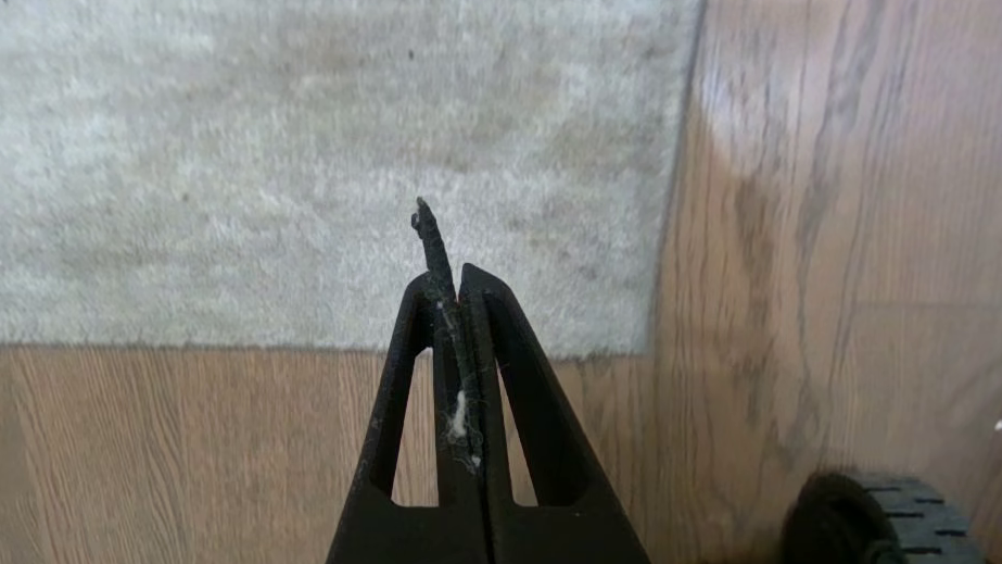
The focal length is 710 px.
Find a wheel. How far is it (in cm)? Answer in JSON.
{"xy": [875, 537], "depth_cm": 45.8}
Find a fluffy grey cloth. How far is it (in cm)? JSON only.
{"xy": [70, 135], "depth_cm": 47.2}
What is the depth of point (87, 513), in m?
0.574
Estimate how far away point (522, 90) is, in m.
0.456
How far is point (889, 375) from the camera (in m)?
0.526
